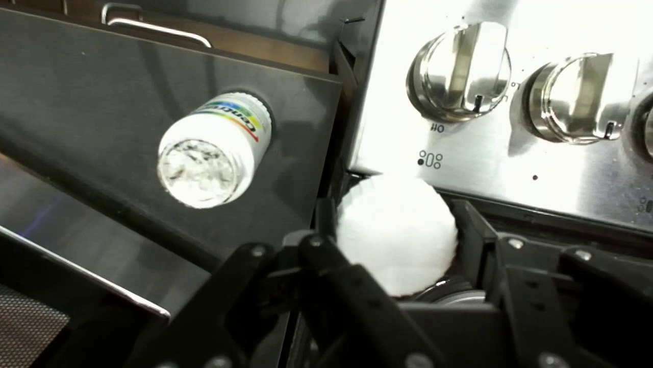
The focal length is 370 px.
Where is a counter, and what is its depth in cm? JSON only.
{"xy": [102, 77], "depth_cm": 28.0}
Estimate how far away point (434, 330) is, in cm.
8.8
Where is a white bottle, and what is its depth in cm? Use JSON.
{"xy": [208, 154], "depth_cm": 19.4}
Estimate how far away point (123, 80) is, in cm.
28.1
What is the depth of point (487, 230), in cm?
13.8
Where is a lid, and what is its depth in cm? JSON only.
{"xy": [395, 239], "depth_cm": 15.8}
